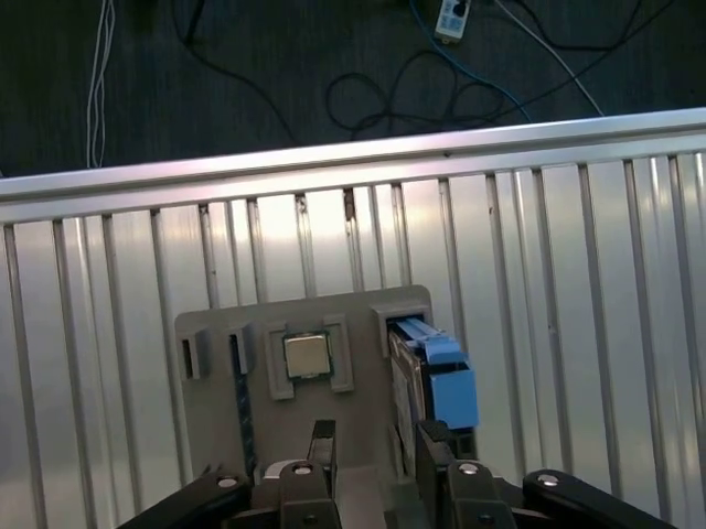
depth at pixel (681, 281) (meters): 0.371
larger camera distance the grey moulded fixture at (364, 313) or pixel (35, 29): pixel (35, 29)
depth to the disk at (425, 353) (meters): 0.209
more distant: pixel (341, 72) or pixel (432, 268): pixel (341, 72)
